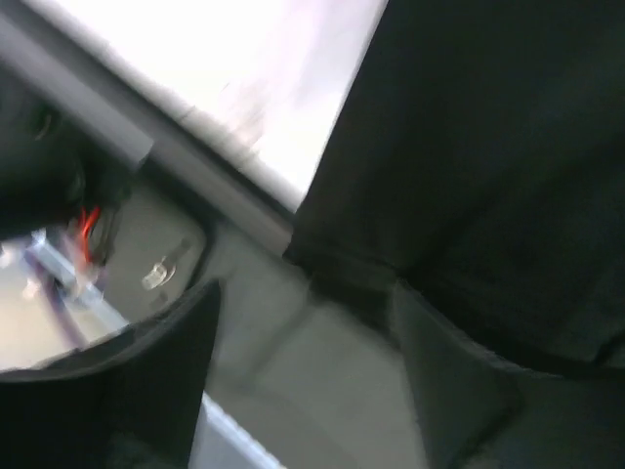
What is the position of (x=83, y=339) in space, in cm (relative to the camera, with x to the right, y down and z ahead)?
(-16.1, 7.4, 26.8)

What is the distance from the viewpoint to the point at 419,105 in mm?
121

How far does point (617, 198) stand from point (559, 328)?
1.77 inches

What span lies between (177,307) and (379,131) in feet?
0.283

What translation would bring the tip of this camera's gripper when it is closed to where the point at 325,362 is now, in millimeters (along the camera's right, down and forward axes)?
(9, 41, 35)

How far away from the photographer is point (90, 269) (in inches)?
9.20

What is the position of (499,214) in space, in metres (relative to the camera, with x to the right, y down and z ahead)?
(0.060, -0.007, 0.121)

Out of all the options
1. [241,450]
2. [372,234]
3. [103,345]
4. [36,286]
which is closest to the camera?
[103,345]

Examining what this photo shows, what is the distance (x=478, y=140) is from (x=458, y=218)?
0.026 meters

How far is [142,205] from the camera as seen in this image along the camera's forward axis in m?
0.194

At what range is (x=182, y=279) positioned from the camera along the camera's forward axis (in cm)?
20.0

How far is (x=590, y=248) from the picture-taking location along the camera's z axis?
0.113 metres

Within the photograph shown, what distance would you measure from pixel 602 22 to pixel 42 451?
0.151m

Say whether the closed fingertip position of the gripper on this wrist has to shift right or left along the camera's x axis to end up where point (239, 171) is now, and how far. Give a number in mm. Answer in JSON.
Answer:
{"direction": "left", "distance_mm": 29}

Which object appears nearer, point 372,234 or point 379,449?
point 372,234

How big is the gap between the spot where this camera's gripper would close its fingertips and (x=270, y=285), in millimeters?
37

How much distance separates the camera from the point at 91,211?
0.684ft

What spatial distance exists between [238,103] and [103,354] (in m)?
0.111

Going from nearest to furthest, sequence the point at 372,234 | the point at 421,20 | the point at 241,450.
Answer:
1. the point at 421,20
2. the point at 372,234
3. the point at 241,450

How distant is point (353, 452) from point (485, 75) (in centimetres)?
18.5

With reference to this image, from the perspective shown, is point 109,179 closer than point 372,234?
No

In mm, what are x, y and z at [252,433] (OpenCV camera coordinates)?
(-35, 120, 231)

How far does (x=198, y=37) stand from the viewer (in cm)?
15.4

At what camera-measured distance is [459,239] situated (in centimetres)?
12.9

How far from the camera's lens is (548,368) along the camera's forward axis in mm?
65

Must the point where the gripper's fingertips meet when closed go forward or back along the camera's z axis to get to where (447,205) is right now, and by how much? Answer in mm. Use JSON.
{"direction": "back", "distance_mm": 22}

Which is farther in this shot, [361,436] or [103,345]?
[361,436]
